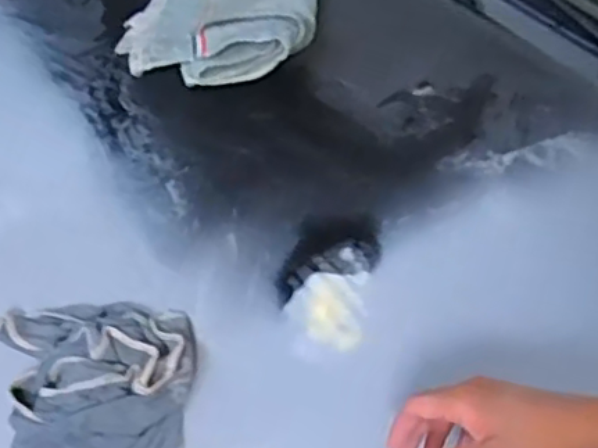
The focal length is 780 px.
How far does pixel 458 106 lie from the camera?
0.864 meters

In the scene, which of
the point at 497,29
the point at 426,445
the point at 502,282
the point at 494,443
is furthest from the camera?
the point at 497,29

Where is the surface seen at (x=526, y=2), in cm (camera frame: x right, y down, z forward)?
(29.5, -28.8, 100.5)

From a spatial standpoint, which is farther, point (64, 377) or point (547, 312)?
point (547, 312)

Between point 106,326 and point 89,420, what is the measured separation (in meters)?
0.086

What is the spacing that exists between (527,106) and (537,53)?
119 millimetres

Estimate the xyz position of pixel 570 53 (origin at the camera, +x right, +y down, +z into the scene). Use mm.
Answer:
(327, -206, 934)

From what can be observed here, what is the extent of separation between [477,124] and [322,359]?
31.8cm

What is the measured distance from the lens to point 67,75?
0.961 m

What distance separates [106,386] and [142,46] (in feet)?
1.528

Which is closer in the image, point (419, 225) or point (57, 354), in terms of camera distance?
point (57, 354)

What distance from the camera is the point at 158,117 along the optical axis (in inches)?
35.23

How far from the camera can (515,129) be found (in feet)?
2.708

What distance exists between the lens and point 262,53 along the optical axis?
0.890m

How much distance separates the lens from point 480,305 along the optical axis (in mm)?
755

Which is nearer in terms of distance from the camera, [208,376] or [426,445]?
[426,445]

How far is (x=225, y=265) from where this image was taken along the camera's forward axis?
2.513ft

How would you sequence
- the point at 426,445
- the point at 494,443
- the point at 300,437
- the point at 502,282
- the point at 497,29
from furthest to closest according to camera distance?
1. the point at 497,29
2. the point at 502,282
3. the point at 300,437
4. the point at 426,445
5. the point at 494,443

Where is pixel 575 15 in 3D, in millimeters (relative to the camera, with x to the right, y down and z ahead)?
(348, -263, 978)

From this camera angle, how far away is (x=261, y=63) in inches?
35.27

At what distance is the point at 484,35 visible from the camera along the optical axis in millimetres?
936

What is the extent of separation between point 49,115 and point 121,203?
170 millimetres

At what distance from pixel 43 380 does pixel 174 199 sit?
0.771 feet
